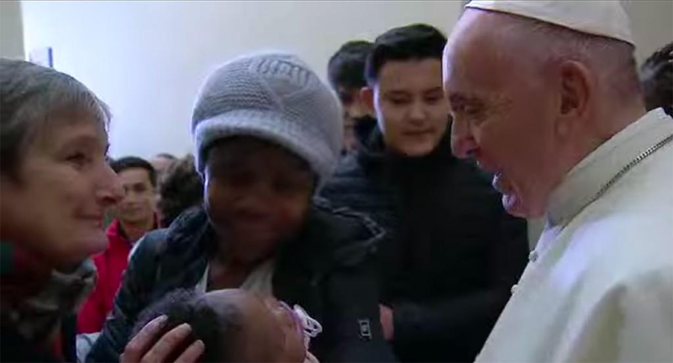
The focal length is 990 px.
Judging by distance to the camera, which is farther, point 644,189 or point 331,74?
point 331,74

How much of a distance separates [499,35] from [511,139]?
0.13 m

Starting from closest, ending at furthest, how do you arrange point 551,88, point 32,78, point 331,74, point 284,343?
point 32,78, point 284,343, point 551,88, point 331,74

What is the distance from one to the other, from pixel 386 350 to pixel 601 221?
12.0 inches

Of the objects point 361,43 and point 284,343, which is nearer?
point 284,343

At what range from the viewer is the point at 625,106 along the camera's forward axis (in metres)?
1.19

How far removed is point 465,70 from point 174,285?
0.44 metres

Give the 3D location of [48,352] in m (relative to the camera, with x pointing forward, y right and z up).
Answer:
(0.74, -0.22, -0.13)

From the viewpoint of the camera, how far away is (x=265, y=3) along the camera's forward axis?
345 centimetres

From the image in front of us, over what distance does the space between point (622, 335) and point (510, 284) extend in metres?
0.58

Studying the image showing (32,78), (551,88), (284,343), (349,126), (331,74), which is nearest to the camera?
(32,78)

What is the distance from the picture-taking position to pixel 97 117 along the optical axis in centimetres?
81

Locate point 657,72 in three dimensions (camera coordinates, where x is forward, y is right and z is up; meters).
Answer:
(1.76, 0.57, 0.19)

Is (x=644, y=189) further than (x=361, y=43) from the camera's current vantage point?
No

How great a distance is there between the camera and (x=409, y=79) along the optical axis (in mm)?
1736

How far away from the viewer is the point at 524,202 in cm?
125

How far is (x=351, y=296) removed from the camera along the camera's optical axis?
1147 mm

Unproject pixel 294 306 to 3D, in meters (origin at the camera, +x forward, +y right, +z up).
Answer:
(1.06, -0.05, -0.13)

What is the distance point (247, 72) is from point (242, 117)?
0.07m

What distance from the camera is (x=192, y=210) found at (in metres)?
1.19

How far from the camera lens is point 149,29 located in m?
3.10

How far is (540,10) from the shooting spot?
46.7 inches

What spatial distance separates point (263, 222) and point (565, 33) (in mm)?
429
